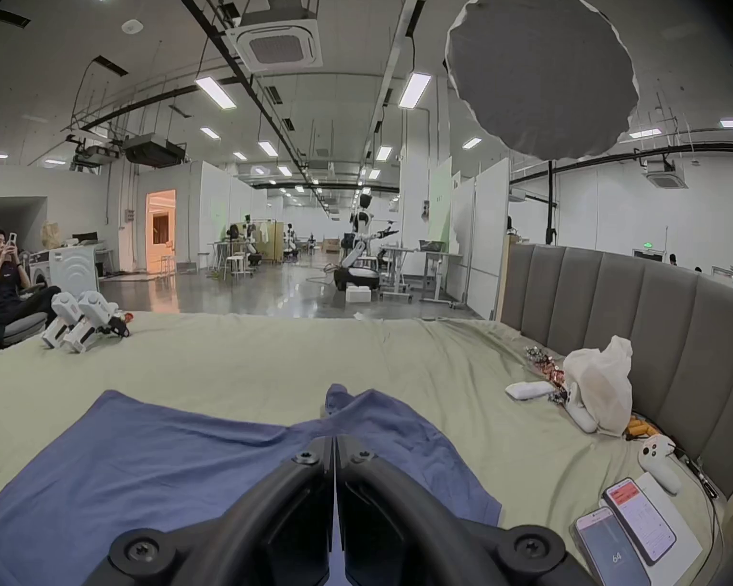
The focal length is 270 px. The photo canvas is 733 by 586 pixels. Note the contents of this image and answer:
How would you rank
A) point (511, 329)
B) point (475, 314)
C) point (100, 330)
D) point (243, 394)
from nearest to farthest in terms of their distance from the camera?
point (243, 394) < point (100, 330) < point (511, 329) < point (475, 314)

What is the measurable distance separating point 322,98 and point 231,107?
2621mm

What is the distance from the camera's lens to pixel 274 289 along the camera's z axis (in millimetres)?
4214

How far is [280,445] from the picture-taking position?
1.102 feet

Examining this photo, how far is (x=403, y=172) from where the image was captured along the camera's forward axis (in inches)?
222.69

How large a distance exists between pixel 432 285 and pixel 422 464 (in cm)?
476.0

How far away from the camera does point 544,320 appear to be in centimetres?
82.5

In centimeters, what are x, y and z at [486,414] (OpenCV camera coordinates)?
(23.3, 22.4, 45.4)

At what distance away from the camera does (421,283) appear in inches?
203.00

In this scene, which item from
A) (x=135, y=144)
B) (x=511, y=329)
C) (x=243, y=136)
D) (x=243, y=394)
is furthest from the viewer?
(x=243, y=136)

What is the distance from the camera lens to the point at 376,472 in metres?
0.070

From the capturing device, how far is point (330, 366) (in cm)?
62.3

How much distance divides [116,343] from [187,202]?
664.7cm

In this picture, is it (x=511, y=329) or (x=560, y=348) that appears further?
(x=511, y=329)

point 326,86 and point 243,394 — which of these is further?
point 326,86

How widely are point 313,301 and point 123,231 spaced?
5816mm

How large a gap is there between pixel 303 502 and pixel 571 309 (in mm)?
915

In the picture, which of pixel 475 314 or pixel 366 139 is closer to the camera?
pixel 475 314

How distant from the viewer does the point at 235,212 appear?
649.1 cm

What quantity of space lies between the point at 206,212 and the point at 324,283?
387.7 centimetres

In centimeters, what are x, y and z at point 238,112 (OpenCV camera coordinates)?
(-299.6, -457.1, 531.8)

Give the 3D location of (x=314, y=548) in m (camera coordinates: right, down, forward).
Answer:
(-0.016, 0.088, 0.064)

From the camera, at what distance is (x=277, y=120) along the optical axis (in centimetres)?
602.0
